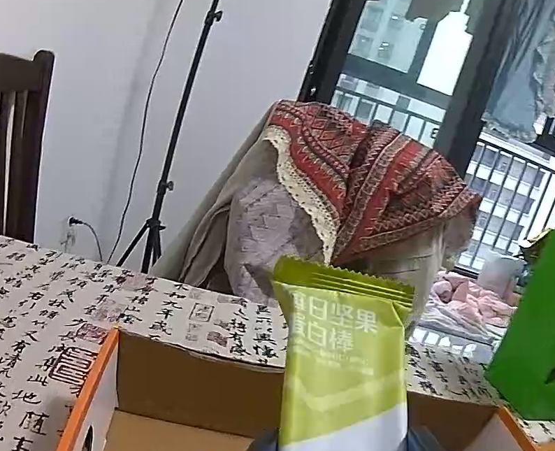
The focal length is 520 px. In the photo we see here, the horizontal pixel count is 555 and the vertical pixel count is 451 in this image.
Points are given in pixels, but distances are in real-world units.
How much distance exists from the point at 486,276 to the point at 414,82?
6.050 ft

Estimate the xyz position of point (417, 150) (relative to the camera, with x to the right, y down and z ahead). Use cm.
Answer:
(31.0, -17.4, 114.4)

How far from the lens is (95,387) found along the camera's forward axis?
29.4 centimetres

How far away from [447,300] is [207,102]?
6.570 ft

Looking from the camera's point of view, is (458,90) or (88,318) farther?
(458,90)

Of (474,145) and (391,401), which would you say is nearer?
(391,401)

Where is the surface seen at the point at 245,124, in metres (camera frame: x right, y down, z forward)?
(-0.113, -0.350, 1.782)

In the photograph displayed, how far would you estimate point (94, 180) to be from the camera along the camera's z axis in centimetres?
168.2

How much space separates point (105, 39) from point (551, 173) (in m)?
3.23

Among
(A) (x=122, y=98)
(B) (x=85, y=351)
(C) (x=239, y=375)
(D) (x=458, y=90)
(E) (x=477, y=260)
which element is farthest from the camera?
(E) (x=477, y=260)

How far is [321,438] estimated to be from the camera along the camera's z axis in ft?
0.45

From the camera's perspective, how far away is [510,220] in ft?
11.48

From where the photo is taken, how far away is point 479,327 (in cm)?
281.1

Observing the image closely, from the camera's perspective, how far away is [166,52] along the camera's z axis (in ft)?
5.31

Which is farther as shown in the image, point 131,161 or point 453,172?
point 131,161

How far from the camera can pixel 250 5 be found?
163.8 centimetres

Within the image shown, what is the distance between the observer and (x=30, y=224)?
1073 mm

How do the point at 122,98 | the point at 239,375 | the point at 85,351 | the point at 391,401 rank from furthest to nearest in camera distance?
the point at 122,98, the point at 85,351, the point at 239,375, the point at 391,401

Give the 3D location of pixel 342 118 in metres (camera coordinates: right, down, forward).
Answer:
(0.149, -0.256, 1.221)

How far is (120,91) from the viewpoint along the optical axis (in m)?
1.67

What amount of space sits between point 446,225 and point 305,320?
106.2cm

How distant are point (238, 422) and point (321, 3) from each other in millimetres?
1681

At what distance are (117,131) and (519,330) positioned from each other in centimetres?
153.9
